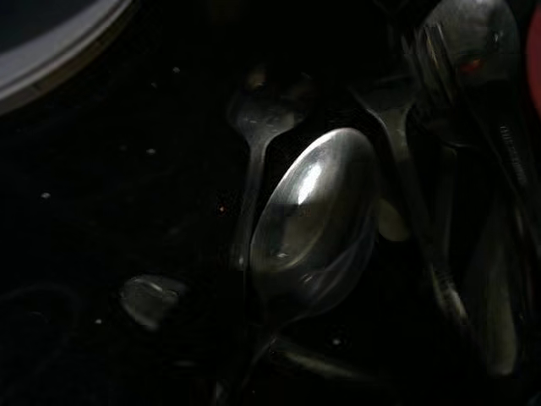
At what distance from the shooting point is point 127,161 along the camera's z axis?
14.3 centimetres

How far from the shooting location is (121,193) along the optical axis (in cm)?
13.6

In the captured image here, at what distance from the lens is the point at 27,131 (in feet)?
0.525

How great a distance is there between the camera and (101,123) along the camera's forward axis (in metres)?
0.152

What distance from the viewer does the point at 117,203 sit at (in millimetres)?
135

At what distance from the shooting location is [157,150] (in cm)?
14.3
